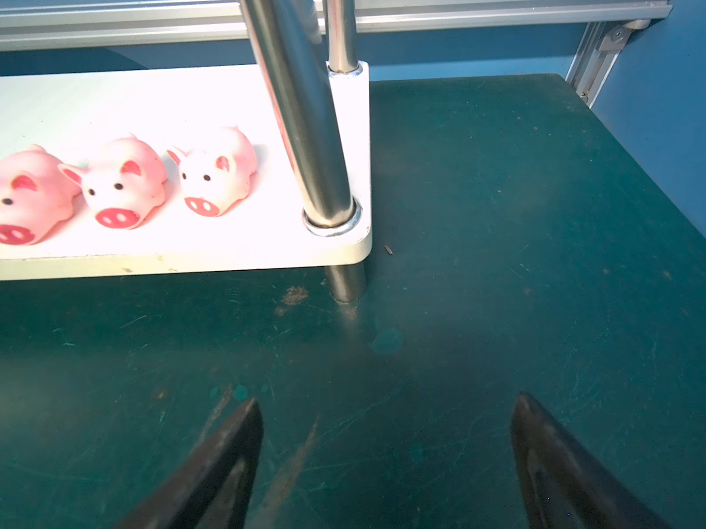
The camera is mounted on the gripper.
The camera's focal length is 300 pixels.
Operator: For this image, determine the depth of point 219,186. (in centimeters) Return JSON.
Robot: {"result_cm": 14.8}
Operator: Please give distance of point 280,353 from point 652,291. (in centimeters) Return JSON.
Robot: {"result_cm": 23.5}
Operator: Which is nearer to us in this shot, point 606,161 or point 194,411? Return JSON.
Robot: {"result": "point 194,411"}
Operator: depth from camera for point 356,227
(in centimeters) Return JSON.
Robot: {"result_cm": 14.3}
Operator: At what distance from the camera does point 652,291 appear? (in centimeters) Return JSON.
Robot: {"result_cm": 17.3}
